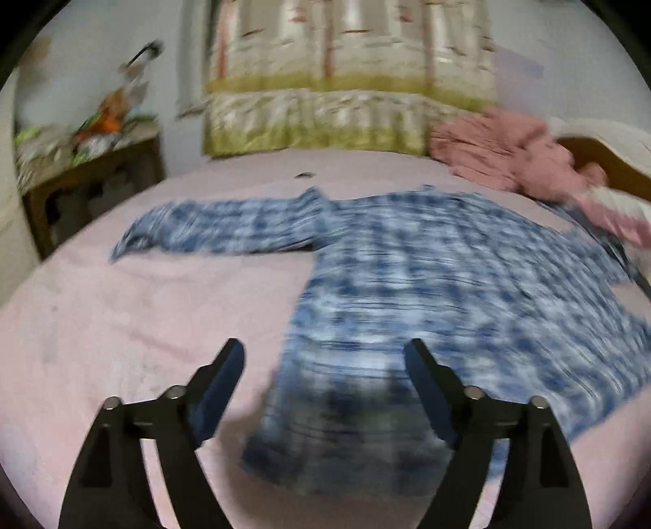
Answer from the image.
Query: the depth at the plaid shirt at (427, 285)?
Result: about 27.2 cm
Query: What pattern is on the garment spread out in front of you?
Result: Blue and white plaid
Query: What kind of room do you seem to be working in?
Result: A bedroom
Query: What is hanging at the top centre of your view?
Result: It is a pale patterned curtain with yellow-green bands near the bottom.
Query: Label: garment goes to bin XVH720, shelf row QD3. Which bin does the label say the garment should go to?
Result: Bin XVH720
